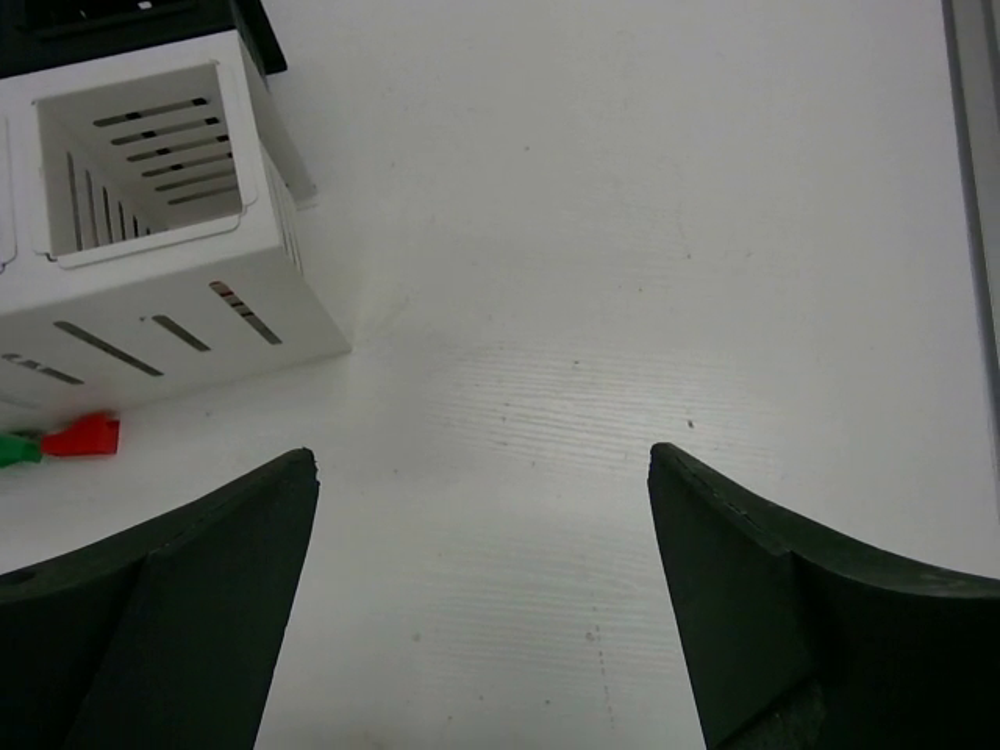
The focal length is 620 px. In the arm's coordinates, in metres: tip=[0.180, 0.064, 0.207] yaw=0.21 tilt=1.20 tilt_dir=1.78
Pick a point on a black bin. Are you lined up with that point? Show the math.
Black bin: at (47, 35)
Where the gripper would land if lowered straight down: (492, 531)
Offset right in the picture ≈ -0.185 m
Offset up in the picture ≈ 0.192 m
Picture right, in the arm's axes = (cos(yaw), sin(yaw)) = (cos(0.21), sin(0.21)) = (0.978, 0.208)
Picture up, in the arm's axes = (-sin(yaw), cos(yaw)) = (-0.208, 0.978)
Move = offset right × picture right + offset up × picture up = -0.185 × (0.978, 0.208) + 0.192 × (-0.208, 0.978) = (-0.221, 0.149) m
New position = tip + move = (0.180, 0.064) + (-0.221, 0.149) = (-0.041, 0.213) m
Length of the move = √((-0.221)² + 0.149²) = 0.267 m
Lined up (within 0.02 m)? 0.267 ≥ 0.02, so no
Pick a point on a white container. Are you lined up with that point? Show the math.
White container: at (153, 178)
Where the gripper would land if lowered straight down: (492, 531)
Offset right in the picture ≈ -0.170 m
Offset up in the picture ≈ 0.167 m
Picture right, in the arm's axes = (cos(yaw), sin(yaw)) = (cos(0.21), sin(0.21)) = (0.978, 0.208)
Picture up, in the arm's axes = (-sin(yaw), cos(yaw)) = (-0.208, 0.978)
Move = offset right × picture right + offset up × picture up = -0.170 × (0.978, 0.208) + 0.167 × (-0.208, 0.978) = (-0.201, 0.128) m
New position = tip + move = (0.180, 0.064) + (-0.201, 0.128) = (-0.021, 0.192) m
Length of the move = √((-0.201)² + 0.128²) = 0.238 m
Lined up (within 0.02 m)? 0.238 ≥ 0.02, so no
